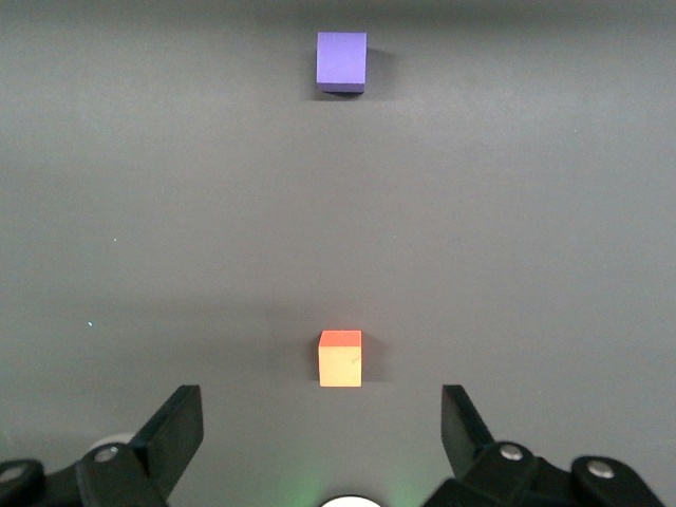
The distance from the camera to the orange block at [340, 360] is 0.591 m.
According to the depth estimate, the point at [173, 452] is 0.128 m from the camera.
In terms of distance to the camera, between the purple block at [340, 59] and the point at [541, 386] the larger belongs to the point at [541, 386].
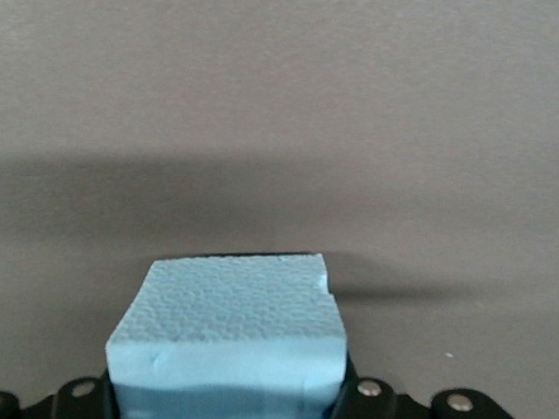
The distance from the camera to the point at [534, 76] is 0.166 m.
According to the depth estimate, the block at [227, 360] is 0.123 m from the camera.
